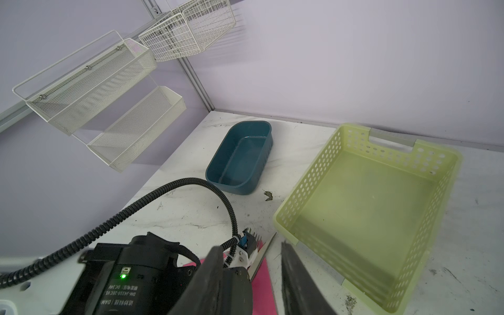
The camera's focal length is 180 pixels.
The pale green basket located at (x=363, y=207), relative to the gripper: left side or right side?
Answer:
For the pale green basket located at (x=363, y=207), it's right.
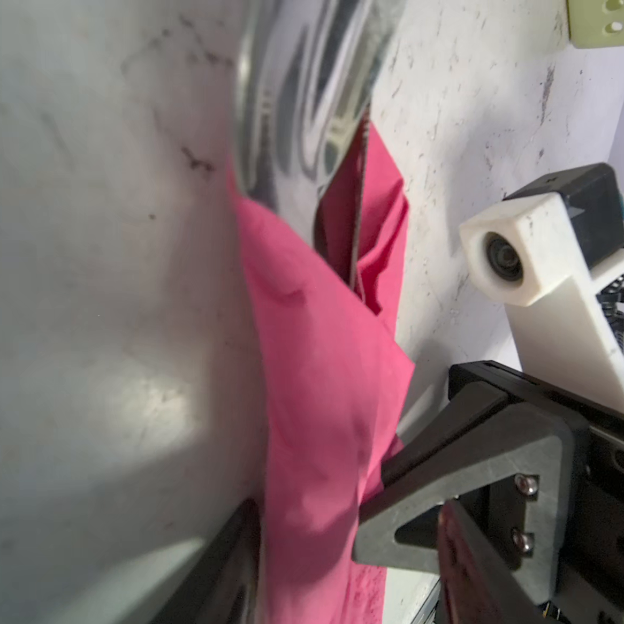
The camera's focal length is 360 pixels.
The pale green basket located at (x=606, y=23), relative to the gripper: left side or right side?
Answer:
For the pale green basket located at (x=606, y=23), it's right.
